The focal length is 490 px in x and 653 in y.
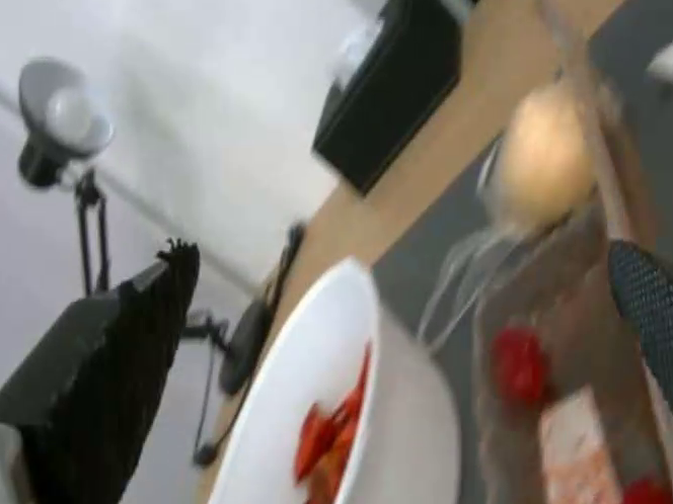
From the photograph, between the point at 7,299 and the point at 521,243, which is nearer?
the point at 521,243

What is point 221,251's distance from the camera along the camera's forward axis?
3.338 feet

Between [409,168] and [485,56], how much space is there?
5.16 inches

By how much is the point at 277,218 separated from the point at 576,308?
708mm

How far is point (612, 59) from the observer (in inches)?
13.66

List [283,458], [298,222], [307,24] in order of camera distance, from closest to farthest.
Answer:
1. [283,458]
2. [307,24]
3. [298,222]

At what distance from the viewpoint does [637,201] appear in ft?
0.908

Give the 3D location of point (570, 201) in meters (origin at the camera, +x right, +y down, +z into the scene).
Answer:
(0.151, -0.024, 0.309)

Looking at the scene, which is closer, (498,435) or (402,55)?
(498,435)

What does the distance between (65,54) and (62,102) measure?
0.171m

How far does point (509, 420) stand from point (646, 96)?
183mm

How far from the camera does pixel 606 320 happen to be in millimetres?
259

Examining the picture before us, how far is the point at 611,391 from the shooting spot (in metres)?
0.234

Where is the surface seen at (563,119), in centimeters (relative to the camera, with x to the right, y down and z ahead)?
(14.2, -6.2, 30.0)

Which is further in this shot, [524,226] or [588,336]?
[524,226]

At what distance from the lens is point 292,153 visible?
847mm

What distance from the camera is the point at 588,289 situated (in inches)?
10.89

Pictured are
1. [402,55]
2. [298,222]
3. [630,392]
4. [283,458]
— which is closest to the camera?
[630,392]

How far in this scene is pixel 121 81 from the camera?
2.772 ft

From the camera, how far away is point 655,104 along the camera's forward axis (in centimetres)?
29.5

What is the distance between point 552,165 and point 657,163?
58 millimetres

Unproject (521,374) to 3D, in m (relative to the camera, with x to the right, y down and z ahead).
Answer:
(0.101, 0.050, 0.261)

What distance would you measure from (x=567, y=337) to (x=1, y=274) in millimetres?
1102
